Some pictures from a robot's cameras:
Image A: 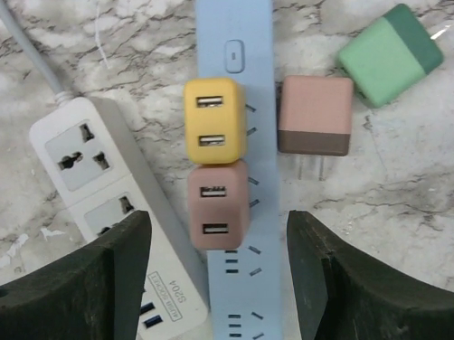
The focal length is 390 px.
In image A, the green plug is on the right.
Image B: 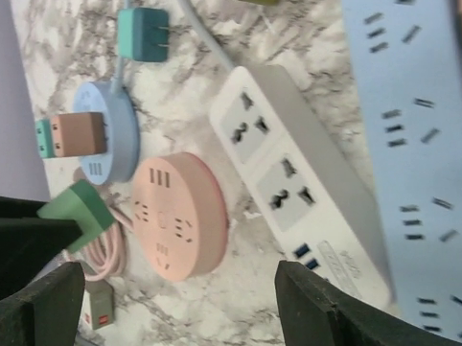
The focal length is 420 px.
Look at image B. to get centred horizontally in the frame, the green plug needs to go right.
